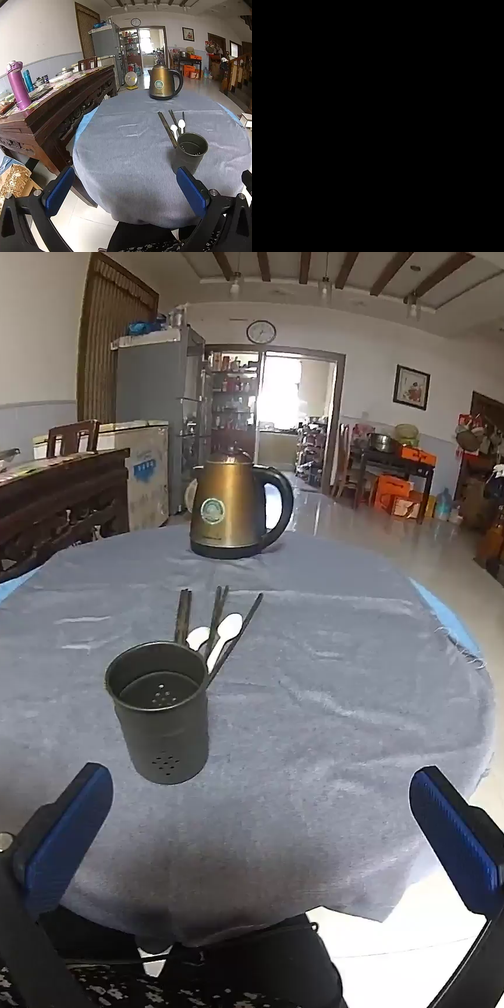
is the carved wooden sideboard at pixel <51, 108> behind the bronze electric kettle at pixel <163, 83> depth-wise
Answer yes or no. no
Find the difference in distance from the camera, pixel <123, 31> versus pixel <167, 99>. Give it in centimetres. 293.9 centimeters
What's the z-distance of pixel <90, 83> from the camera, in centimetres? 59.3 centimeters
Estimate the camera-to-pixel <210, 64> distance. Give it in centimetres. 348.9 centimeters
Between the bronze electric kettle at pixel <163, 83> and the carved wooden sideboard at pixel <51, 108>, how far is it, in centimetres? 59.6 centimeters
